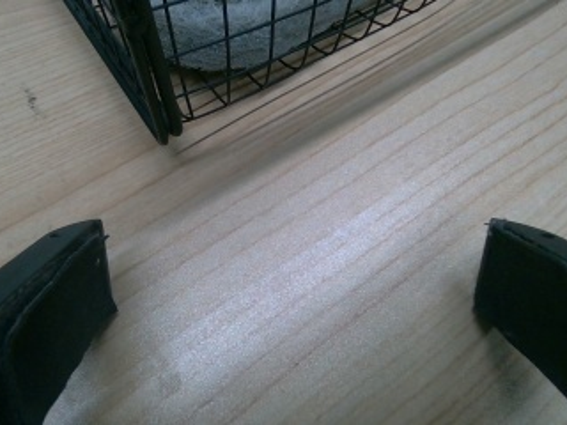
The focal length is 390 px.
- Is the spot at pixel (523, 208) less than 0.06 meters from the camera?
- no
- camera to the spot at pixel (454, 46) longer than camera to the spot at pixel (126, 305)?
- yes
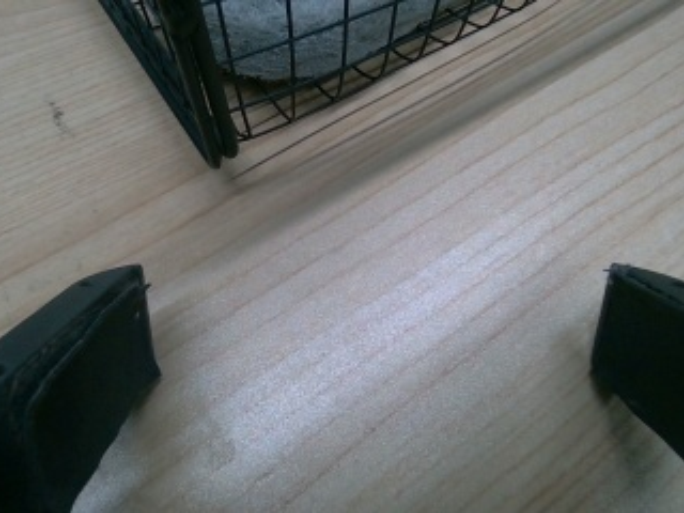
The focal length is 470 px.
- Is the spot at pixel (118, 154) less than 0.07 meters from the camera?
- no
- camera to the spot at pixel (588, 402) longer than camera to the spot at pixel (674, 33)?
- no
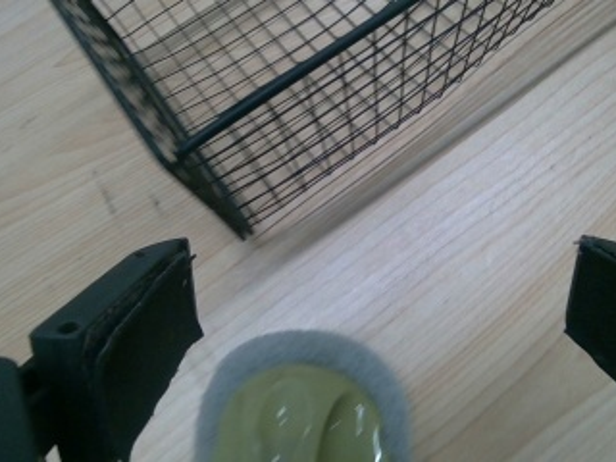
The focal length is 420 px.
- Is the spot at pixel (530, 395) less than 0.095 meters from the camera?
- no
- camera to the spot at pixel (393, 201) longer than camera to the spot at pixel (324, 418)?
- yes
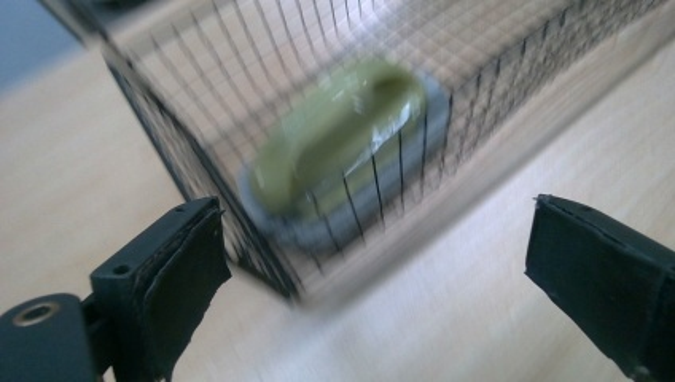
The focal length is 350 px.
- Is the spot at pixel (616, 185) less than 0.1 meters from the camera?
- no
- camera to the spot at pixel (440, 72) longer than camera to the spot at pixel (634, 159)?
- yes
